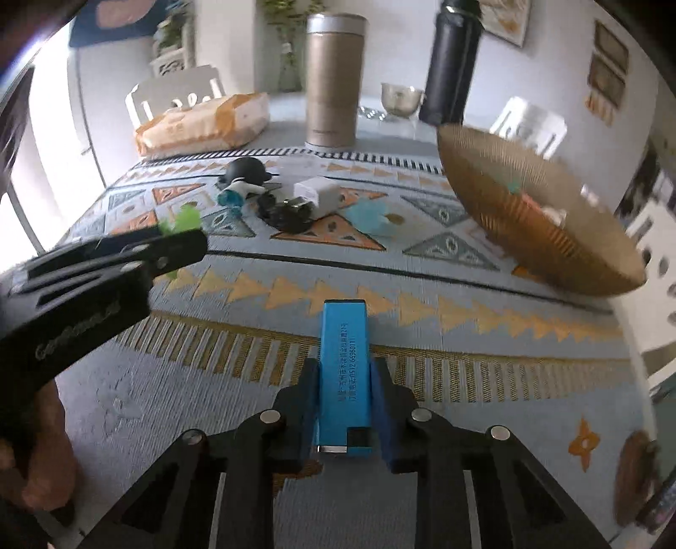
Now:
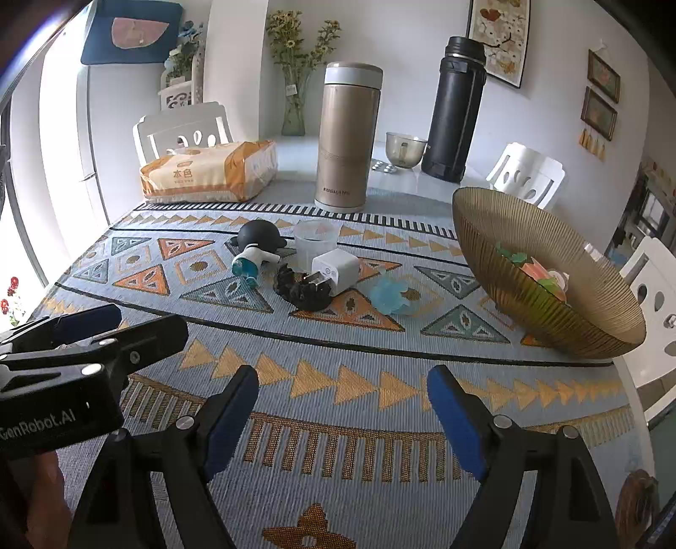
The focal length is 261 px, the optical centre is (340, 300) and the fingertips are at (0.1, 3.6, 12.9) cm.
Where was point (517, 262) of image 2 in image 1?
[509, 189]
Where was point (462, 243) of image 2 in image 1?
[449, 173]
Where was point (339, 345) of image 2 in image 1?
[318, 261]
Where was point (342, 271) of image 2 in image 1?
[323, 194]
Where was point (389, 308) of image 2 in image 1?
[370, 227]
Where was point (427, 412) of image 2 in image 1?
[406, 327]
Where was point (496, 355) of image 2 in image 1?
[484, 280]
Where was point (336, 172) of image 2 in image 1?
[323, 113]
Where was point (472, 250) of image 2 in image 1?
[460, 178]
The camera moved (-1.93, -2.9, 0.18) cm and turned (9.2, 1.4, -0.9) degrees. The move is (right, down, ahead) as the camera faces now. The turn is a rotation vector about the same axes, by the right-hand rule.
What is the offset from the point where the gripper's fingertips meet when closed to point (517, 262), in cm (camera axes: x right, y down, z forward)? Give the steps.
Match in image 1: (509, 189)
Lens distortion: noticeable, but triangulation still works here
Without the rotation = (509, 189) rotated by (-9.2, -1.4, 0.9) degrees = (493, 239)
Disparity in x = 493 − 517 = -24 px
Pixels from centre = 493 − 340 = 153 px
Depth = (focal length × move right − pixels from centre × move ahead) / disparity = (261 × (-1.93) − 153 × 0.18) / (-24) = (-503.73 − 27.54) / (-24) = -531.27 / (-24) = 22.1 cm
Right of the camera ≈ 18.1 cm
Down from the camera ≈ -3.9 cm
Offset = (right, down, depth) − fingertips = (18.1, -3.9, 22.1) − (0.1, 3.6, 12.9) = (18.0, -7.5, 9.2) cm
Would the fingertips close on that exact spot? no
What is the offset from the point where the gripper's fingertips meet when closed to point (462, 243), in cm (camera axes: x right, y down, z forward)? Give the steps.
Match in image 1: (449, 173)
Lens distortion: too large to triangulate
Depth by eye ≈ 20.8 cm
Right of the camera ≈ 10.7 cm
Down from the camera ≈ -4.9 cm
Offset = (right, down, depth) − fingertips = (10.7, -4.9, 20.8) − (0.1, 3.6, 12.9) = (10.6, -8.5, 7.9) cm
Would the fingertips close on that exact spot? no
